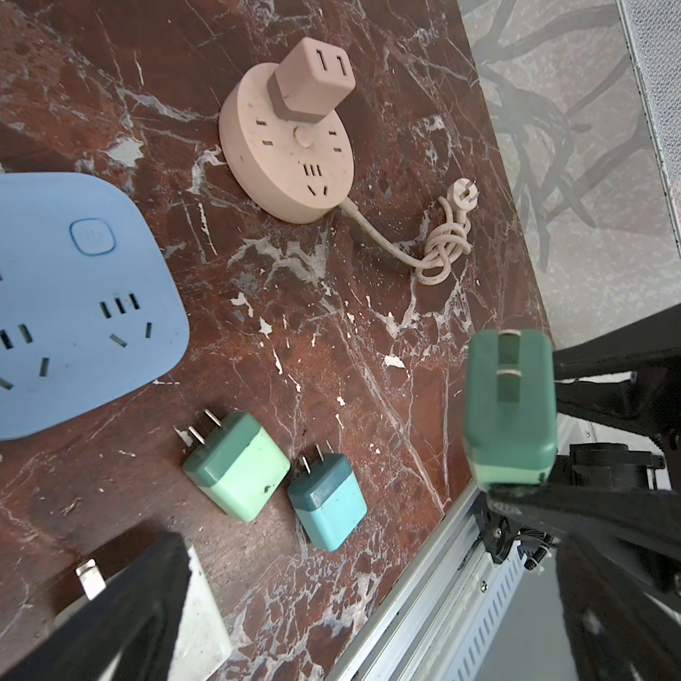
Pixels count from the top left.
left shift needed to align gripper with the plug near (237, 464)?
Yes.
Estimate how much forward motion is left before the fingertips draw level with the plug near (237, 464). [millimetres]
About 100 mm.
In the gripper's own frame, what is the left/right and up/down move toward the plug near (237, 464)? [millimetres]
75 mm left, 65 mm down.
